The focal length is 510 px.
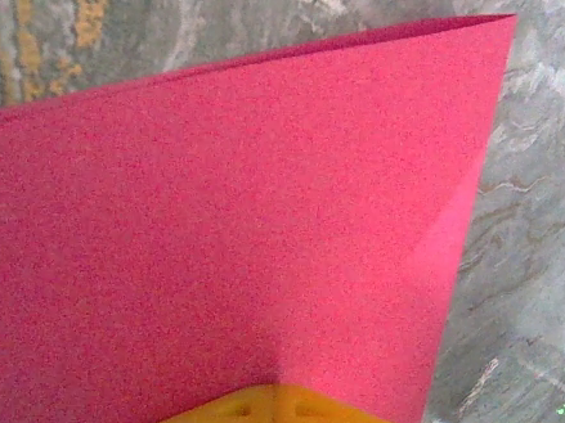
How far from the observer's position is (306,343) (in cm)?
9.0

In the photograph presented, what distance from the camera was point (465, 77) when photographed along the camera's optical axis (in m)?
0.089

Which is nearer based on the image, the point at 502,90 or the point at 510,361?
the point at 502,90

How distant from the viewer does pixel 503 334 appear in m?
0.166

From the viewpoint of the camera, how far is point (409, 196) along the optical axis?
0.092 metres

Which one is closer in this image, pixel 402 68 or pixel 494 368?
pixel 402 68

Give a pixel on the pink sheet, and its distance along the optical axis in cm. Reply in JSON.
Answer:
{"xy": [167, 277], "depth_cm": 6.4}

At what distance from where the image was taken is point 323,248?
0.082 metres

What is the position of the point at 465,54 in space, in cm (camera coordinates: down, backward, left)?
(-2.6, -8.6, -3.0)

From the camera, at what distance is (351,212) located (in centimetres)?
8.3

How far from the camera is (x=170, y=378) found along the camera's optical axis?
0.236 ft

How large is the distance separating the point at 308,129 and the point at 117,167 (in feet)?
0.089

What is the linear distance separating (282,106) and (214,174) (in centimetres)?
1.2

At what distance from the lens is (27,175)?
48mm

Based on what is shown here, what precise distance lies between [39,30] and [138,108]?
0.038 feet

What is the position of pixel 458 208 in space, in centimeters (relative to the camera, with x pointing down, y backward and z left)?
(-0.1, -10.6, -3.7)

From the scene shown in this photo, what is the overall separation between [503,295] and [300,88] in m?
0.115

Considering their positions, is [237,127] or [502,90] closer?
[237,127]
